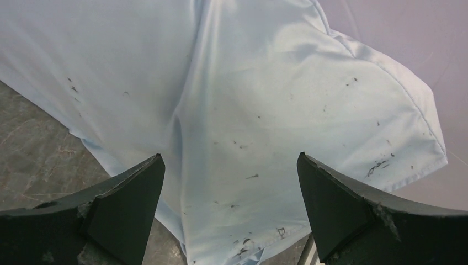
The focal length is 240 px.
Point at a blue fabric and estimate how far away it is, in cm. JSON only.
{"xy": [248, 83], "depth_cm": 18.2}
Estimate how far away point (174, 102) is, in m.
0.19
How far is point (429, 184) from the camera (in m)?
0.32
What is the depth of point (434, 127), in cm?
22.5
